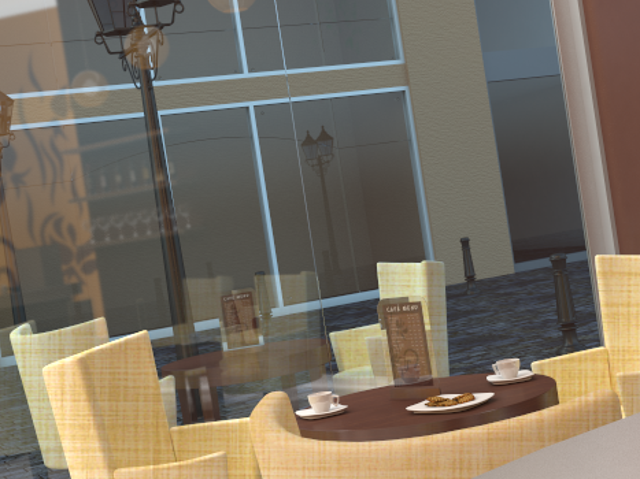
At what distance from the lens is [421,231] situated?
19.5ft

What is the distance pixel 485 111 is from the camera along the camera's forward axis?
610 cm

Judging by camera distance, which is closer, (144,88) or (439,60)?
(144,88)

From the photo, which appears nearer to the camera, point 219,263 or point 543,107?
point 219,263

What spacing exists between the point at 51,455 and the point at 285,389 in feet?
3.54

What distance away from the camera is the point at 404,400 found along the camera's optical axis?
13.0 feet

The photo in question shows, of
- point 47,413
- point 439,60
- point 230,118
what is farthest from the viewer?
point 439,60

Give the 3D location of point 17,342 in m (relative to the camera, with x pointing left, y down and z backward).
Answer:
(1.26, 0.43, -5.19)

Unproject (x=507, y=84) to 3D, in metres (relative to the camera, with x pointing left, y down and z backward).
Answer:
(-0.96, -0.80, -6.16)

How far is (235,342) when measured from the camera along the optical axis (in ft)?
18.2

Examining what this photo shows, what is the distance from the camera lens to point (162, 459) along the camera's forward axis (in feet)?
13.6

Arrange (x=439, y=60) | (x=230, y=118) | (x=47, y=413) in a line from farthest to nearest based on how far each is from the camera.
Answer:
1. (x=439, y=60)
2. (x=230, y=118)
3. (x=47, y=413)

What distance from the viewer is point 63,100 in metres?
5.30

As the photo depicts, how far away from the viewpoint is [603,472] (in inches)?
32.2

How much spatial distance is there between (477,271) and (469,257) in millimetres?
82

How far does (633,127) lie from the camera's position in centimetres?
601

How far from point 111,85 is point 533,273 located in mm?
2314

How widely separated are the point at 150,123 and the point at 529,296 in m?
2.11

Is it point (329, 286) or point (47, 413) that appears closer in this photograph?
point (47, 413)

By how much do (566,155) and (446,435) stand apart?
15.9 ft

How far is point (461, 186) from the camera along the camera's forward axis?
603 centimetres

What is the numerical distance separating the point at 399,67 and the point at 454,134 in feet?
1.43

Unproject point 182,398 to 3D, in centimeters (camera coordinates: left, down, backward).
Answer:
(60, 71, -544)
